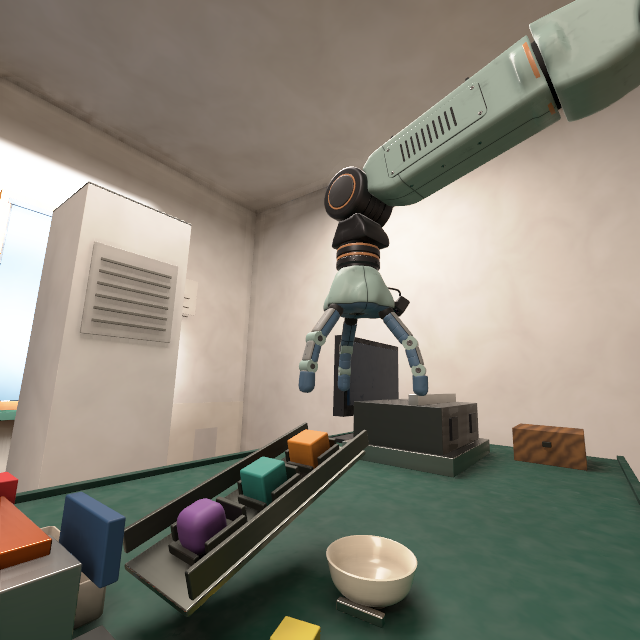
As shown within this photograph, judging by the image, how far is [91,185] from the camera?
1.371 metres

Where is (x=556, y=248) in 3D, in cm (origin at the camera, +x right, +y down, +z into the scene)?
(154.8, -46.8, 222.7)

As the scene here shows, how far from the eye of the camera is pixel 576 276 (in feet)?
7.015

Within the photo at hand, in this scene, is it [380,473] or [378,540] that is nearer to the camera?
[378,540]

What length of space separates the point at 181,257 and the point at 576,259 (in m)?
2.352

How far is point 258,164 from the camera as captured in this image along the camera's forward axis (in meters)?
3.228

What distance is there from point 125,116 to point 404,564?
11.049 ft

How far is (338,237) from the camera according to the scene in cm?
45.8

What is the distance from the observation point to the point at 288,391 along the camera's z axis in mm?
3423

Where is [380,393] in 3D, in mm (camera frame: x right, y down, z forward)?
(325, 395, 1828)

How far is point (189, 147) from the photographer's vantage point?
3.019 meters

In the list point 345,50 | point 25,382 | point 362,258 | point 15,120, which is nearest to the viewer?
point 362,258

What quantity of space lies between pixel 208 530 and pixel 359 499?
0.558 metres

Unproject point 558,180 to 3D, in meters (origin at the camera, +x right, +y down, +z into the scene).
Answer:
(1.599, -0.935, 2.282)

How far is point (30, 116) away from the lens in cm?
246.8

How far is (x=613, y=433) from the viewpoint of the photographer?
191.9 centimetres

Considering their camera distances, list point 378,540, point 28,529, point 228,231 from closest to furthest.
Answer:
1. point 28,529
2. point 378,540
3. point 228,231

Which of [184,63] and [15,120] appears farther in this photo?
[15,120]

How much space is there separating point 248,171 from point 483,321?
8.355ft

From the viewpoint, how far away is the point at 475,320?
2.458m

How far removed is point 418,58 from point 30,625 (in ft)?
9.076

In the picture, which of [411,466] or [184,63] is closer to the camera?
[411,466]

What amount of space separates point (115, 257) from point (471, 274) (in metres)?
2.267
